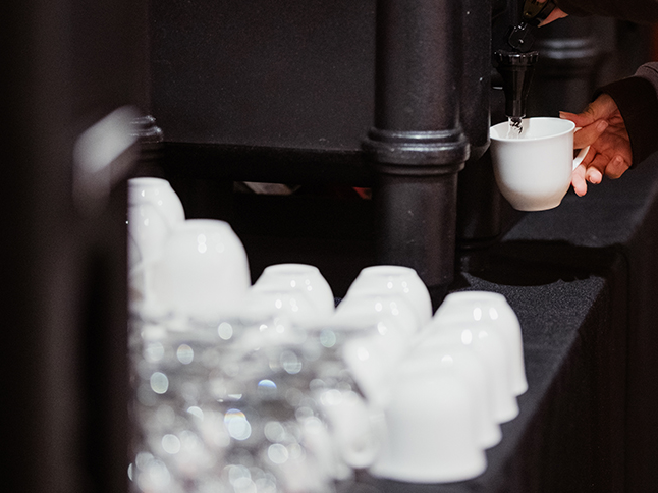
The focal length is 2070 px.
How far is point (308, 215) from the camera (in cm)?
211.1
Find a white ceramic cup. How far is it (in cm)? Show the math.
Location: (430, 429)
Opposite edges: (430, 364), (430, 483)
Apparent size = 483 − 364 = 119 px
Physical size ≈ 8.6 cm
Distance = focal length × physical size ÷ apparent size = 2070 × 8.6 ÷ 119 = 149.6 cm
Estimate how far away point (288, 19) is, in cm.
189.9
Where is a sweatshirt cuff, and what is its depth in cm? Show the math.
Location: (639, 114)
Opposite edges: (625, 77), (651, 154)
Apparent size = √((651 − 625)² + (154 − 77)²) = 81 px
Physical size ≈ 7.8 cm
Distance = focal length × physical size ÷ apparent size = 2070 × 7.8 ÷ 81 = 199.3 cm
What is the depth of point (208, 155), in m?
1.948
